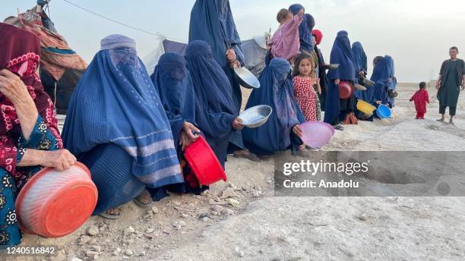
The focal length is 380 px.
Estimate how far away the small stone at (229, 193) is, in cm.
309.2
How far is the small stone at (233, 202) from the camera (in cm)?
293.4
